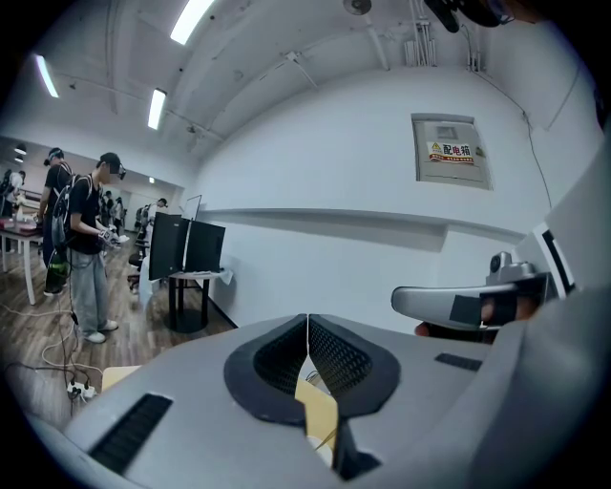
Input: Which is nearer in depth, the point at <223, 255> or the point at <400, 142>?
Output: point at <400, 142>
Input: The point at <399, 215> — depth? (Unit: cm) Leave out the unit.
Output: 70.5
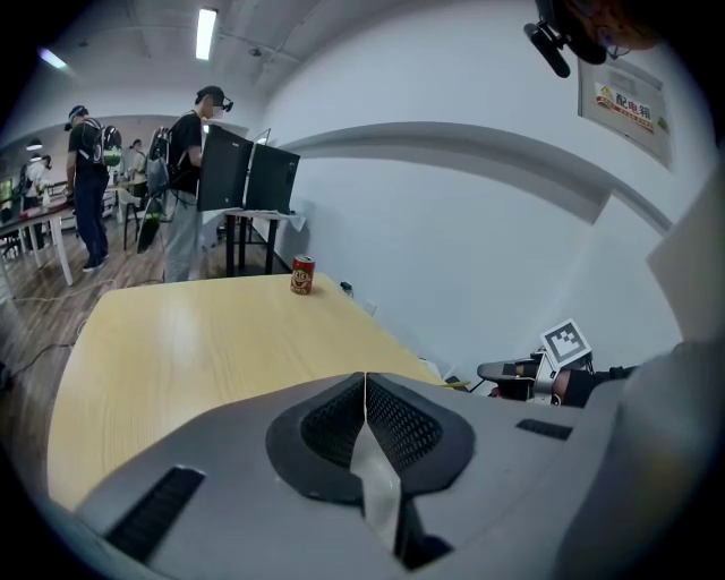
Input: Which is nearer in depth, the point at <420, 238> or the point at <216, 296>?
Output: point at <216, 296>
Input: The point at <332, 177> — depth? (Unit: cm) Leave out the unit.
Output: 127.6
